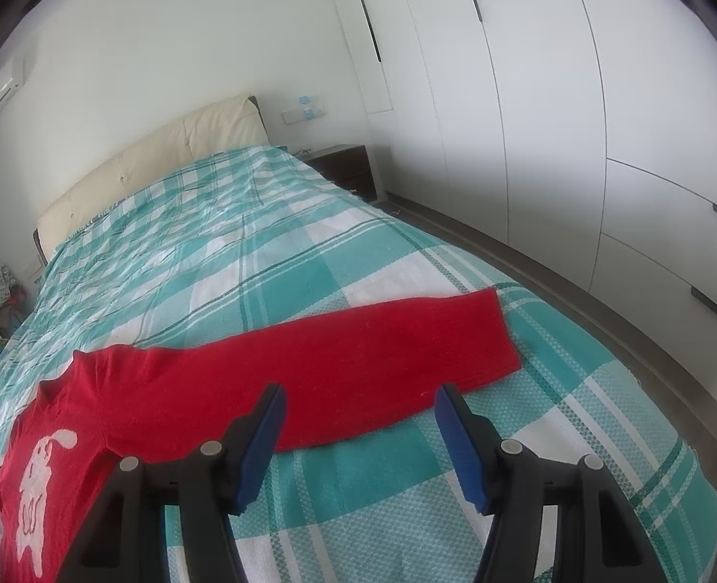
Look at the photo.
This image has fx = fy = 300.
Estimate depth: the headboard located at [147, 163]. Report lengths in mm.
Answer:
In camera coordinates, the headboard located at [147, 163] has a depth of 1185 millimetres.
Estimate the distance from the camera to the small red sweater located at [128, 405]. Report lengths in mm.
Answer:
From the viewpoint of this photo, the small red sweater located at [128, 405] is 207 millimetres away.
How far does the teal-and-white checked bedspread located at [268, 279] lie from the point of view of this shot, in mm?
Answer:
The depth of the teal-and-white checked bedspread located at [268, 279] is 312 millimetres.
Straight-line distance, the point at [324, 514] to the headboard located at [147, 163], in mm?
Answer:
A string stretched from the point at [324, 514] to the headboard located at [147, 163] would measure 1730 millimetres.
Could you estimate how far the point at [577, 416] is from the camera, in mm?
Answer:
Relative to the camera, the point at [577, 416] sits at a depth of 120 millimetres.
